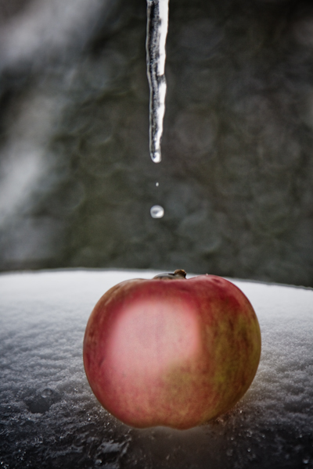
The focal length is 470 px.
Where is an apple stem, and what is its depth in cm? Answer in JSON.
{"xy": [172, 275], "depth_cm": 21.4}
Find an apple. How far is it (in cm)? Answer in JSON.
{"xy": [170, 350], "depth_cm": 18.5}
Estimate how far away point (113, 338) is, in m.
0.192
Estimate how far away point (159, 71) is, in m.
0.292
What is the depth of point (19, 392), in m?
0.221
